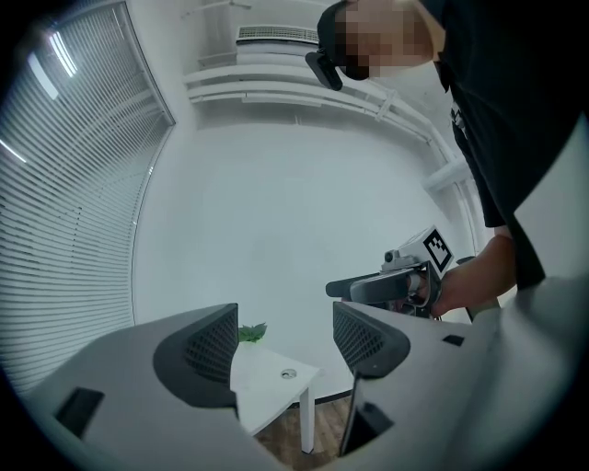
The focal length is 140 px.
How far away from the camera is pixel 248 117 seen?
121.9 cm

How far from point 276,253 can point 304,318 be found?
50.4 cm

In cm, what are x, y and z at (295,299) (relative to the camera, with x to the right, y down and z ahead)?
(1.4, 45.5, 92.1)

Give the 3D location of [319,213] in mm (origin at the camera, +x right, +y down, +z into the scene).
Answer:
(206, -167, 1083)

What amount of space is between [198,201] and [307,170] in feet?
3.123

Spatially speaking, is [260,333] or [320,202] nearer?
[260,333]

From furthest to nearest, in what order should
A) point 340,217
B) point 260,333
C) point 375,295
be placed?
1. point 340,217
2. point 260,333
3. point 375,295

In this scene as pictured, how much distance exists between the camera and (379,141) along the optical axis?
1.414 meters

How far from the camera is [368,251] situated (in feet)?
3.520

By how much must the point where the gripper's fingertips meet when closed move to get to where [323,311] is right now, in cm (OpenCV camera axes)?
(20.5, 50.0, 80.4)

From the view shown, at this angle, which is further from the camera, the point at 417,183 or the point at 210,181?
the point at 417,183

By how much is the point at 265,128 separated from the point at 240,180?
686 millimetres

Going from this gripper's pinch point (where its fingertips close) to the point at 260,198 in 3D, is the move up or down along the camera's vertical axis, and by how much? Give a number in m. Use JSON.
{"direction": "up", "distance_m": 0.338}

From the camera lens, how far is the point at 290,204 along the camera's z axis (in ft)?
3.488

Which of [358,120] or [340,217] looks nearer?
[340,217]

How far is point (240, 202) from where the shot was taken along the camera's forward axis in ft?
3.323

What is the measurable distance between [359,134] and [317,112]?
22.98 inches

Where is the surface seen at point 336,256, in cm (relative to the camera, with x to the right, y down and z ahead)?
(32.5, 16.4, 102.9)

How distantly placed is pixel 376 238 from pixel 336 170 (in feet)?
2.364

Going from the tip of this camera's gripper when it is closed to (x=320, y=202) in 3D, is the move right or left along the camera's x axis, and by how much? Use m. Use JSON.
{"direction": "right", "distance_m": 0.211}

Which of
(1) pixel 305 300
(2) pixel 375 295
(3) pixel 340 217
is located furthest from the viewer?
(3) pixel 340 217

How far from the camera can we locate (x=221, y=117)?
1186 mm

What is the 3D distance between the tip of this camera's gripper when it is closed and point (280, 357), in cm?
72.0

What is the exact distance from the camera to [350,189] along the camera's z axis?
46.33 inches

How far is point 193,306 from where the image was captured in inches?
31.98

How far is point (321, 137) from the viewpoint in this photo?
1269 millimetres

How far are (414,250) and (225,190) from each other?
117.7 cm
